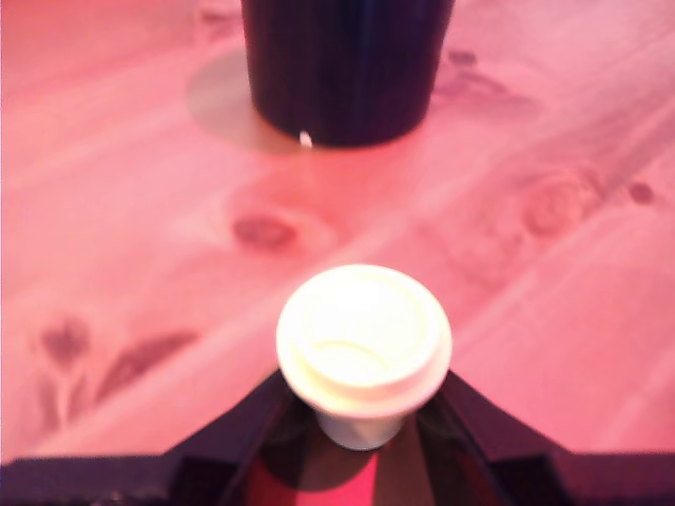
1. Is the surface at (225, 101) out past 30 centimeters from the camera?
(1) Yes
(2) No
2
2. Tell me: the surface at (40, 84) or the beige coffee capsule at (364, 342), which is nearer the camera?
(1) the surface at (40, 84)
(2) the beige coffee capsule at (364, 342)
2
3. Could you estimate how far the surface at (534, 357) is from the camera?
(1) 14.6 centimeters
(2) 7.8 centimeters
1
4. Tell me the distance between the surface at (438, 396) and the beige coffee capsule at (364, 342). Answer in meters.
0.021 meters.
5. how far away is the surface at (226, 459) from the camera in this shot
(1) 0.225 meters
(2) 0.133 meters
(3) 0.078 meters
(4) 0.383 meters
3
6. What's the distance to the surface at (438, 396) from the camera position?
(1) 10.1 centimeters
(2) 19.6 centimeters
1
